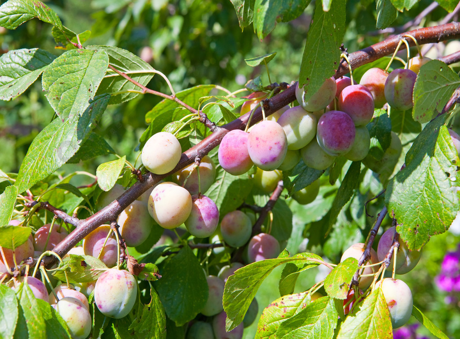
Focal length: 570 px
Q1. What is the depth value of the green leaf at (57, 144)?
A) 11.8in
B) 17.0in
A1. B) 17.0in

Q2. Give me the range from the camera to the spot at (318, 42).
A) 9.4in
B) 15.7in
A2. B) 15.7in

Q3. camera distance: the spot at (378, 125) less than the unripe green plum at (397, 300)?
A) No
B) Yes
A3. A) No

